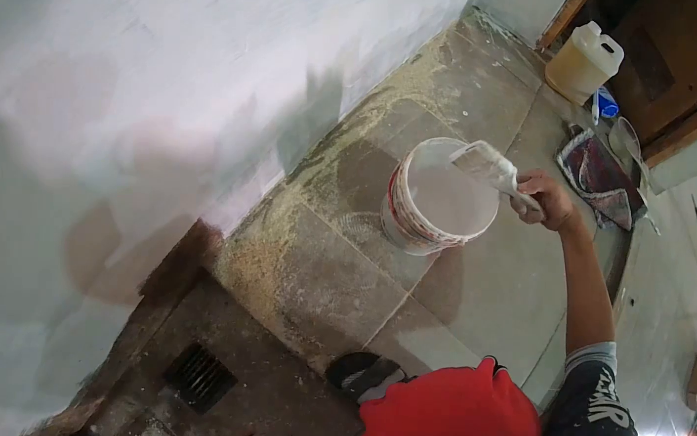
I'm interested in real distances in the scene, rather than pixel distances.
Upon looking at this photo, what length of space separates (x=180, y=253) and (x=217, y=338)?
0.800 feet

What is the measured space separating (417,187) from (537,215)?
28.1 cm

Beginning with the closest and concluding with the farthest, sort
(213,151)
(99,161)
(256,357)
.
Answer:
(99,161), (213,151), (256,357)

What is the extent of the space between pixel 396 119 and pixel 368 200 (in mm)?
223

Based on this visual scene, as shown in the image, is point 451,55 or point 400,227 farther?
point 451,55

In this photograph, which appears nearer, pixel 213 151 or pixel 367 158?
pixel 213 151

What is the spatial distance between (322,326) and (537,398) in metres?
0.579

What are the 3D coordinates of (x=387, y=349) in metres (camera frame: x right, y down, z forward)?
(0.082, 0.262, 0.568)

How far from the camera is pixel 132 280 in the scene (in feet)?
1.226

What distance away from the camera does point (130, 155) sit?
0.234m

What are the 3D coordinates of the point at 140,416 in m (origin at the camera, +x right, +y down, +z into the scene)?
(-0.510, 0.496, 0.500)

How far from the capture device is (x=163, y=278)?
461 mm

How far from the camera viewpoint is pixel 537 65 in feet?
2.800

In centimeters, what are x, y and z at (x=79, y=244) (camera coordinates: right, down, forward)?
(-28.9, 2.8, 23.1)

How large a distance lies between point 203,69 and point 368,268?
1.573 feet

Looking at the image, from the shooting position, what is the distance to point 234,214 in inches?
22.27

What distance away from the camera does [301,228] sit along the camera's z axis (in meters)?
0.620

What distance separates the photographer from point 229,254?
58.4 cm

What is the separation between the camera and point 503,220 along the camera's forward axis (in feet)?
2.206

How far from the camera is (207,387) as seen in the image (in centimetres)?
56.3

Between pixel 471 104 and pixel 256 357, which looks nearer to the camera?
pixel 256 357

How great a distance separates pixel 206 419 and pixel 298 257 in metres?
0.456

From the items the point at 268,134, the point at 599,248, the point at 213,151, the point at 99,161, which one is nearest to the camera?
the point at 99,161
